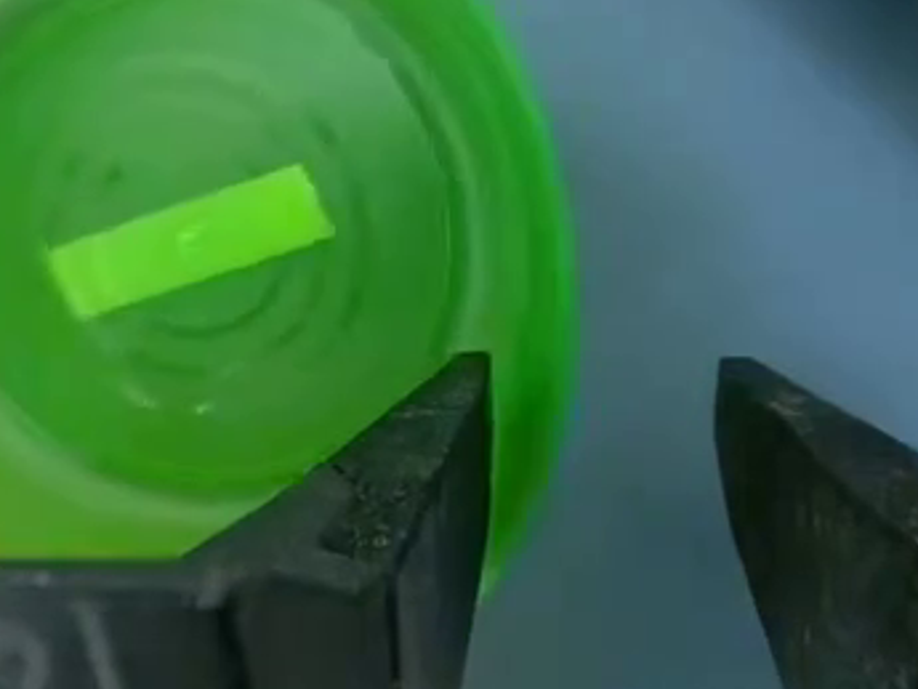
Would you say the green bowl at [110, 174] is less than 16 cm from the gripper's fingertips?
yes
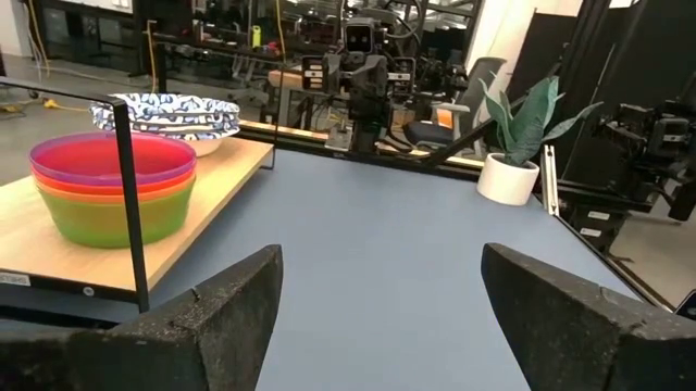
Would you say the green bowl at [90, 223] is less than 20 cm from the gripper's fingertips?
no
